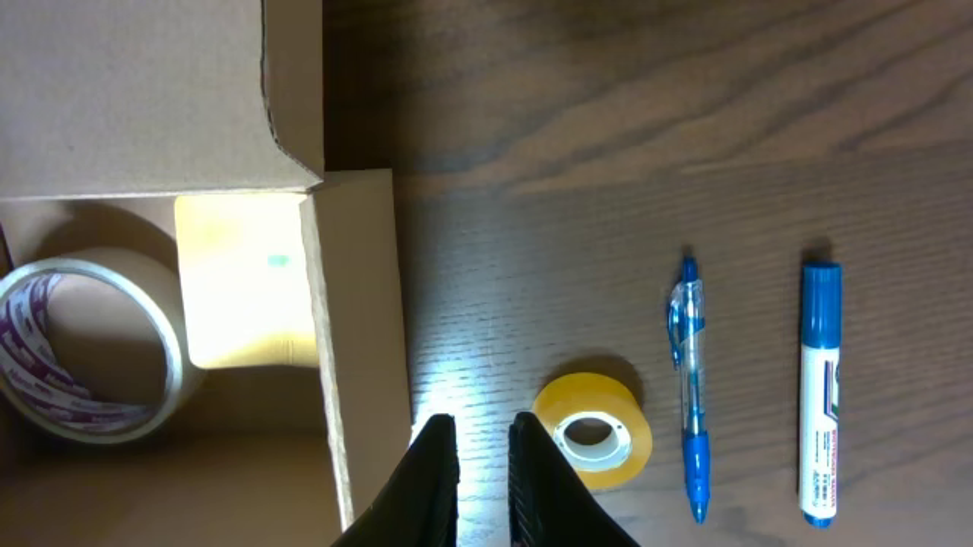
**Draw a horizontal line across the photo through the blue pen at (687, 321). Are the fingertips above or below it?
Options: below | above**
below

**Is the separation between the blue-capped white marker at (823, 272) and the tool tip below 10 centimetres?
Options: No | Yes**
No

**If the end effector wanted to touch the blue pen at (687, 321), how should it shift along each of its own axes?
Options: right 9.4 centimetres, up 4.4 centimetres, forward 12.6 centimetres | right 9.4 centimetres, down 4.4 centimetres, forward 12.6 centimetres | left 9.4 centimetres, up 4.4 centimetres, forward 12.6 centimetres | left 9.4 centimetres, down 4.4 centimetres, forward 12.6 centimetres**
right 9.4 centimetres, down 4.4 centimetres, forward 12.6 centimetres

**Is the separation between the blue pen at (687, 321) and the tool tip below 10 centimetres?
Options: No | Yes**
No

